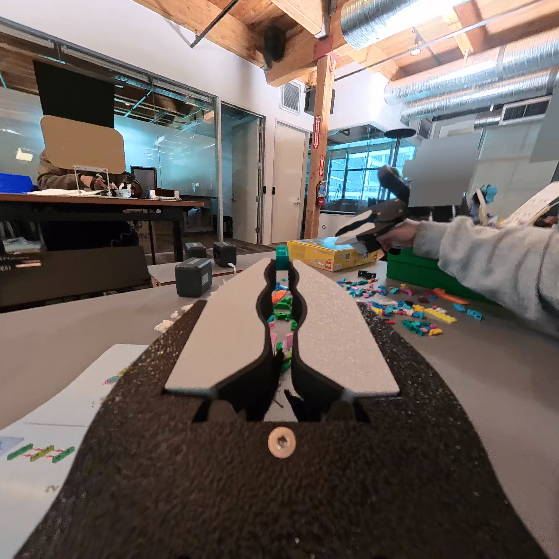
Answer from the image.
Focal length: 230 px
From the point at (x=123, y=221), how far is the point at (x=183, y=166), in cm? approximately 263.9 cm
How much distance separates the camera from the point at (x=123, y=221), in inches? approximately 60.2 in
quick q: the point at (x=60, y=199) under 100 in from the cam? yes
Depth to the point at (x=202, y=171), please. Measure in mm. approximately 3927 mm
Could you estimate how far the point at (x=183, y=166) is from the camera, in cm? approximately 370.3 cm
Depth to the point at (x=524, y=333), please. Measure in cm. approximately 36.9 cm
